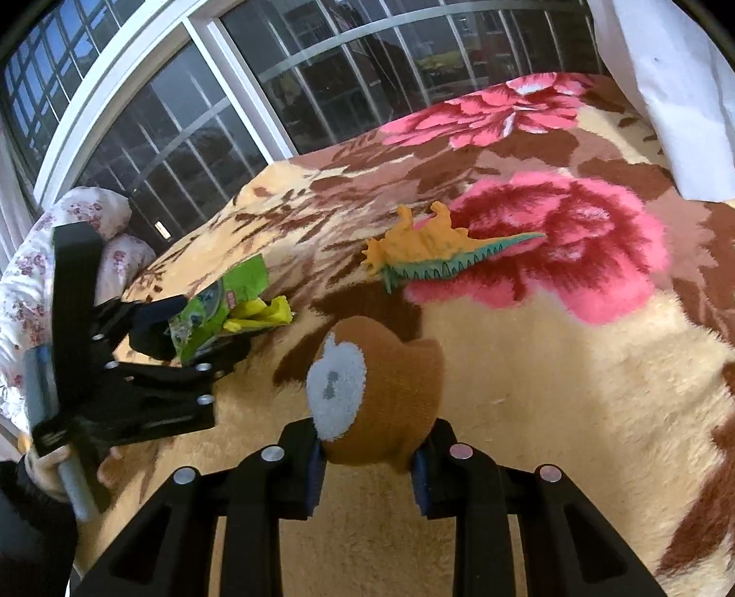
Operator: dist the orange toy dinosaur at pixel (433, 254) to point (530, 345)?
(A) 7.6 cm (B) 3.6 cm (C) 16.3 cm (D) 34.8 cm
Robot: A
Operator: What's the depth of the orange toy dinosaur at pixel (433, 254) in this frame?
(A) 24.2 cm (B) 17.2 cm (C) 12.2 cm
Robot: B
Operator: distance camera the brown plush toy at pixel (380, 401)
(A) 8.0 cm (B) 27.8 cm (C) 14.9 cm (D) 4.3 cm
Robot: A
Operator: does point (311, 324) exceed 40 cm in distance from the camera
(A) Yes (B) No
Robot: B
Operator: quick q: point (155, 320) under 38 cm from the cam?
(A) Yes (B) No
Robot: A
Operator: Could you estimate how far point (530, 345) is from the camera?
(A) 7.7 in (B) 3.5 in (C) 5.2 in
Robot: C
